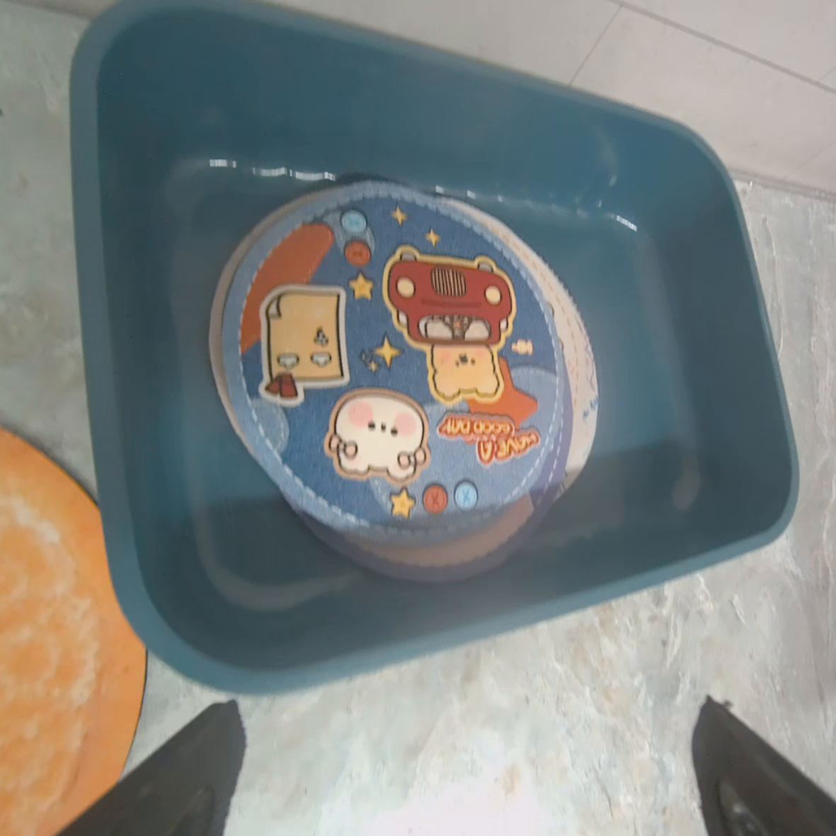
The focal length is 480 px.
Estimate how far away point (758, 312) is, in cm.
29.5
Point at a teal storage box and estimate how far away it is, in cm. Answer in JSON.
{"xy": [239, 104], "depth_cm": 22.2}
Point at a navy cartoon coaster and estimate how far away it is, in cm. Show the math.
Position in the image: (405, 421)
Edge pixels: (350, 186), (431, 542)
Span in the image = √((431 − 350)² + (542 − 186)²) = 365 px
True span ≈ 17.9 cm
Distance = focal length × true span / span in the image = 480 × 17.9 / 365 = 23.5 cm
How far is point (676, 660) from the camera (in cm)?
31.5
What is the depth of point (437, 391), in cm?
24.8
